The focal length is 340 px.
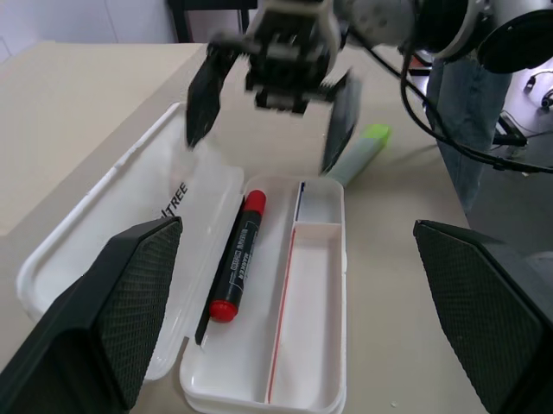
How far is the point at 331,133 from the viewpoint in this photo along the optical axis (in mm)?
211

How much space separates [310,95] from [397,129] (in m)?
0.197

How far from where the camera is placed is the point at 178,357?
0.203 m

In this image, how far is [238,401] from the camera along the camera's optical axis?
174mm

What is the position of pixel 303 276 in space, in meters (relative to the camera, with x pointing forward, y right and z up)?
(0.241, 0.019, -0.047)

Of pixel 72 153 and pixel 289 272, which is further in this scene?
pixel 72 153

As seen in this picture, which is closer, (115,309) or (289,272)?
(115,309)

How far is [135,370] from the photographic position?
0.227 feet

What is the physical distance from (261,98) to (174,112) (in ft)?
0.213

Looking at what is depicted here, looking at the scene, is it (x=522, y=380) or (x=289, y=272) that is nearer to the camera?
(x=522, y=380)

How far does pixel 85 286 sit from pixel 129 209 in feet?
0.486

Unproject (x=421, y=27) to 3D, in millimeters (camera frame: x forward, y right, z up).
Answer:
(276, 118, 149)

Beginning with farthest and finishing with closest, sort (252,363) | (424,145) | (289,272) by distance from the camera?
(424,145) > (289,272) > (252,363)

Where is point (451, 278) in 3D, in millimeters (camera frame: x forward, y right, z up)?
(83, 42, -17)

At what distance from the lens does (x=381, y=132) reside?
1.242ft

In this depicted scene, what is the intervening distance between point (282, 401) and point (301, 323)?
0.046 metres

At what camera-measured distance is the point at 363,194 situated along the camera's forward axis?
30.7cm

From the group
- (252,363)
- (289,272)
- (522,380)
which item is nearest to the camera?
(522,380)

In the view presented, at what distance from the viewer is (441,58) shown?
29.9 centimetres

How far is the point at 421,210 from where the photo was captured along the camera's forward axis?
0.288 meters

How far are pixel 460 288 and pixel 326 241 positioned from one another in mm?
186

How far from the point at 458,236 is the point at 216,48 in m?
0.198

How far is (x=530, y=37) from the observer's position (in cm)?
26.0
